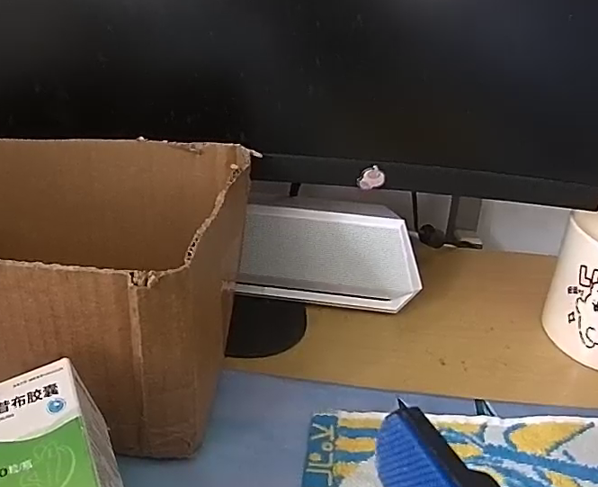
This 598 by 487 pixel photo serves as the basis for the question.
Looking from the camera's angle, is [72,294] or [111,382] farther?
[111,382]

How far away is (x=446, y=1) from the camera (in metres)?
0.285

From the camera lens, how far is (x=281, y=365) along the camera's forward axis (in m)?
0.321

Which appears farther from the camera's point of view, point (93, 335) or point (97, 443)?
point (93, 335)

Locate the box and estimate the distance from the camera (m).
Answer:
(2,320), 0.189 m

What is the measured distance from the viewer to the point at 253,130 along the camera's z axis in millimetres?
324

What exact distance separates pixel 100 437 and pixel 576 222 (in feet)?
1.079

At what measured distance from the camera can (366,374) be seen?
322 mm

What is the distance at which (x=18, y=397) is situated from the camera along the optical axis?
167mm

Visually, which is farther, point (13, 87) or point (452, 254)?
point (452, 254)

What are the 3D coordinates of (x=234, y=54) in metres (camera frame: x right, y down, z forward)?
(-0.033, -0.107, 0.301)

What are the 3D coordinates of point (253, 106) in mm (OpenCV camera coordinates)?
(-25, -79, 317)

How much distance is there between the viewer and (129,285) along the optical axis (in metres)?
0.181

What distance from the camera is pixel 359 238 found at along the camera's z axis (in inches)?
14.20

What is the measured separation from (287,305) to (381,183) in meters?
0.105

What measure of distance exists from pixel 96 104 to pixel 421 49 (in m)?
0.196

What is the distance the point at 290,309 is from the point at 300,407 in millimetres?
96

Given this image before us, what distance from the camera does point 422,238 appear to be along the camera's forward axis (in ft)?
1.452
